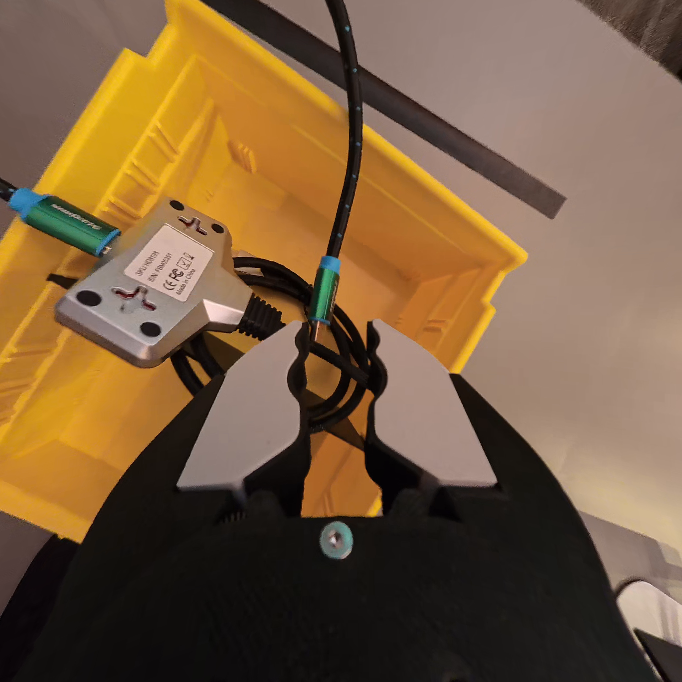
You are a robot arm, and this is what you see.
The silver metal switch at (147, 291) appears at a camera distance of twelve centimetres.
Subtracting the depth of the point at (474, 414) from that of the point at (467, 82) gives seventeen centimetres.
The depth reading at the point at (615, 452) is thirty-three centimetres.
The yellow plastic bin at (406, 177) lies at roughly fifteen centimetres from the camera.
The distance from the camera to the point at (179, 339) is twelve centimetres.
